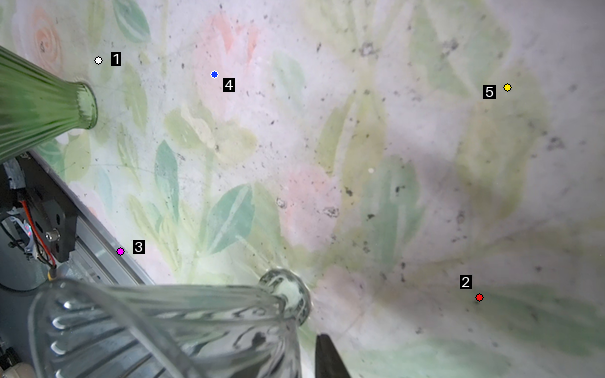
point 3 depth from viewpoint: 20.0 cm.
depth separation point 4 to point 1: 3.7 cm.
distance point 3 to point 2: 24.5 cm.
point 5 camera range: 8.4 cm.
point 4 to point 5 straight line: 12.1 cm.
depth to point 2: 9.6 cm.
